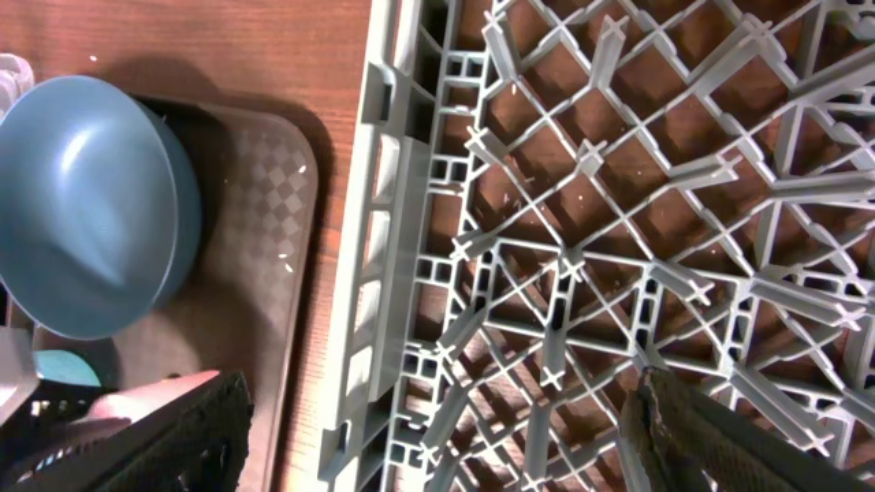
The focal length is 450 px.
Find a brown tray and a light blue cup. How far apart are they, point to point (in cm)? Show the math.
Brown tray: pixel (223, 328), depth ≈ 36.5 cm
Light blue cup: pixel (99, 185), depth ≈ 38.7 cm
Gap in the image plane ≈ 17.2 cm
Depth gap = 38.7 − 36.5 = 2.2 cm
Distance = √(gap in the image plane² + depth gap²) = √(17.2² + 2.2²) = 17.3 cm
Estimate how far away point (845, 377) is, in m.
0.241
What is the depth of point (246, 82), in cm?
34.8
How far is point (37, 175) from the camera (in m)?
0.380
